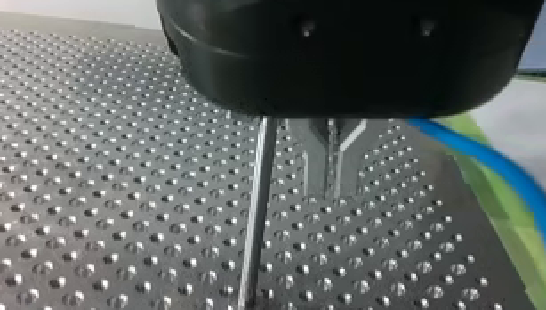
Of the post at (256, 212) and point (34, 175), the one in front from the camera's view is the post at (256, 212).
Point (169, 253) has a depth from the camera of 0.294 metres.
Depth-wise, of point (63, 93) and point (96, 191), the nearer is point (96, 191).
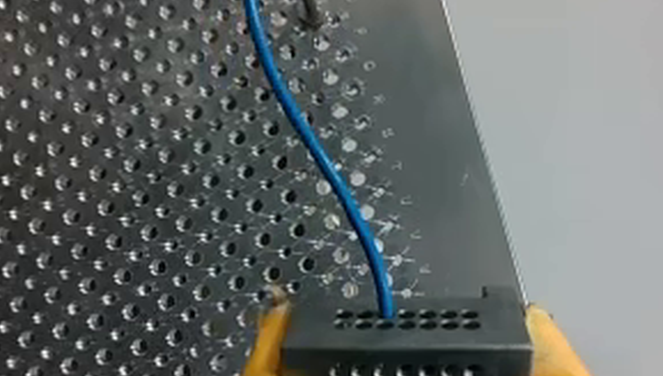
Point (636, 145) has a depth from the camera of 0.372 metres.
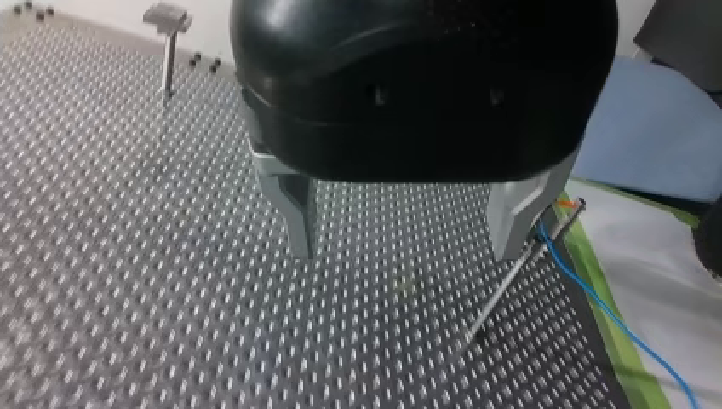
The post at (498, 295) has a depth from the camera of 0.459 metres.
